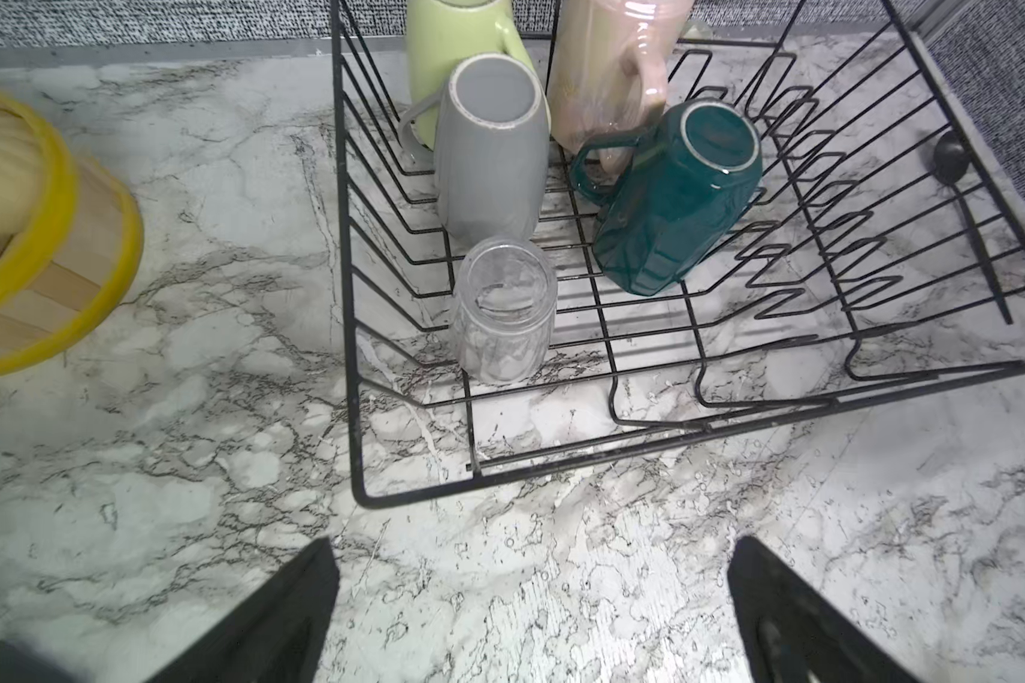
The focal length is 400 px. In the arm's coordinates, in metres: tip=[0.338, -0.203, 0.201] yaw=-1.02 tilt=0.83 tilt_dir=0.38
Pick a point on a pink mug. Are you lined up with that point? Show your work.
Pink mug: pixel (626, 10)
Going straight down, the gripper lands at: (475, 511)
Gap right in the picture ≈ 0.071 m
Gap up in the picture ≈ 0.265 m
Picture right, in the arm's axes = (cos(yaw), sin(yaw)) = (cos(-1.02), sin(-1.02)) = (0.523, -0.852)
Picture up, in the arm's axes = (-sin(yaw), cos(yaw)) = (0.852, 0.523)
Move = gap right × picture right + gap up × picture up = 0.071 × (0.523, -0.852) + 0.265 × (0.852, 0.523) = (0.263, 0.078) m
New position = tip + move = (0.338, -0.203) + (0.263, 0.078) = (0.601, -0.125) m
Length of the move = √(0.263² + 0.078²) = 0.274 m
Lined up (within 0.02 m)? 0.274 ≥ 0.02, so no
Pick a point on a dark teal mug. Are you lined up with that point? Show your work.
Dark teal mug: pixel (678, 197)
Going straight down, the gripper lands at: (475, 511)
Gap right in the picture ≈ 0.102 m
Gap up in the picture ≈ 0.160 m
Picture right, in the arm's axes = (cos(yaw), sin(yaw)) = (cos(-1.02), sin(-1.02)) = (0.523, -0.852)
Picture up, in the arm's axes = (-sin(yaw), cos(yaw)) = (0.852, 0.523)
Move = gap right × picture right + gap up × picture up = 0.102 × (0.523, -0.852) + 0.160 × (0.852, 0.523) = (0.190, -0.003) m
New position = tip + move = (0.338, -0.203) + (0.190, -0.003) = (0.528, -0.206) m
Length of the move = √(0.190² + (-0.003)²) = 0.190 m
Lined up (within 0.02 m)? 0.190 ≥ 0.02, so no
